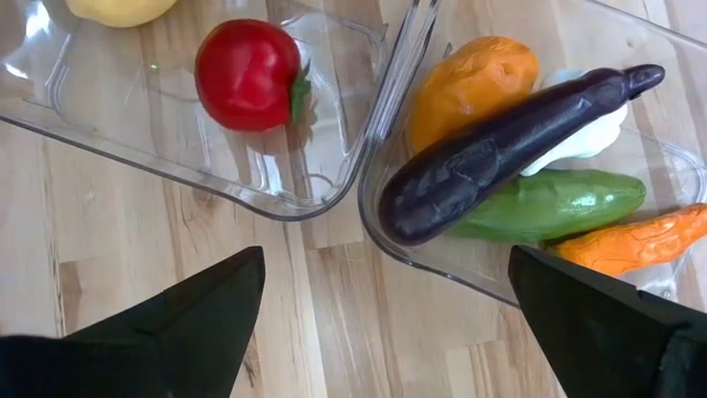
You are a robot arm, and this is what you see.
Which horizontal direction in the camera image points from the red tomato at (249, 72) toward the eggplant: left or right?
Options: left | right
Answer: right
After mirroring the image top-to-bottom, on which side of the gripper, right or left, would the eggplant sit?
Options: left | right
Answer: right
